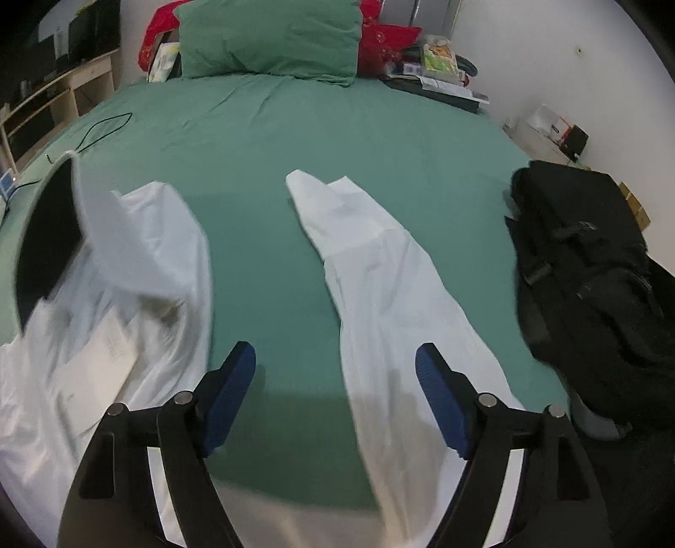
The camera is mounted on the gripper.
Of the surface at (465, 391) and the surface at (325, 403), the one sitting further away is the surface at (325, 403).
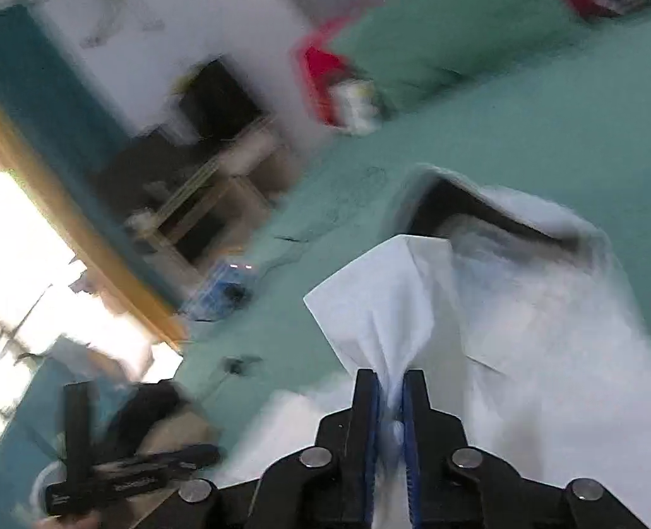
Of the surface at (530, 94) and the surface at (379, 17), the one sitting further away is the surface at (379, 17).
